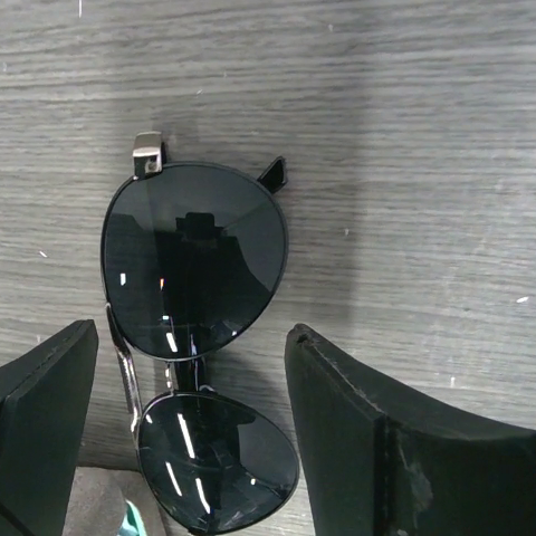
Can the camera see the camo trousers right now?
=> no
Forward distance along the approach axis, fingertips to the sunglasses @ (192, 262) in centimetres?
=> 1.0 centimeters forward.
